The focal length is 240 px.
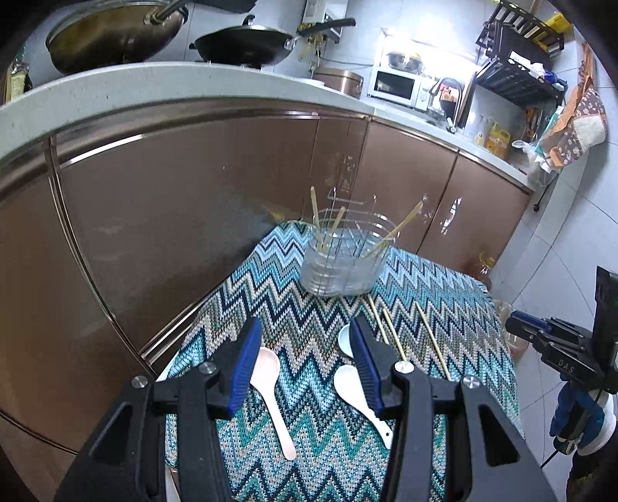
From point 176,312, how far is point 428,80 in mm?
1737

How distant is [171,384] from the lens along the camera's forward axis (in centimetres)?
6.8

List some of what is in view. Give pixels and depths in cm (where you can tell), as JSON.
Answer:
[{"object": "zigzag cloth", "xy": [309, 309], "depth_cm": 38.3}, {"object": "pink spoon", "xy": [270, 386], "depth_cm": 26.2}, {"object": "wire holder", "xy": [340, 255]}]

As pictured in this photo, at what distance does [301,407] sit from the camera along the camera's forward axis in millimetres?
252

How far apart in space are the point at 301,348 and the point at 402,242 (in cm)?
106.2

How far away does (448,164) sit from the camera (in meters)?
0.89

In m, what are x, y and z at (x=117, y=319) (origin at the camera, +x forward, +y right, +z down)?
(0.237, -0.251, 0.079)

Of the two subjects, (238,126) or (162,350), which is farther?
(162,350)

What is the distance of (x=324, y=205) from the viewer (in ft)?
2.86

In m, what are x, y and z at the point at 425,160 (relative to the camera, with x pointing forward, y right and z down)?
(0.938, 0.560, -0.465)

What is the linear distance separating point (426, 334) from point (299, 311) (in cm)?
23.2

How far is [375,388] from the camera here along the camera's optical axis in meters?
0.07

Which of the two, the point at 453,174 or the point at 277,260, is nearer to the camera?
the point at 277,260

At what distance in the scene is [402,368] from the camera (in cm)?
7.4

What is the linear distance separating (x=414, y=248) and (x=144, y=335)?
1.25m

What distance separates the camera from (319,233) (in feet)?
1.14

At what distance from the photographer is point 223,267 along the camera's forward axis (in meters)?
0.44

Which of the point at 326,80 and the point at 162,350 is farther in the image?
the point at 326,80
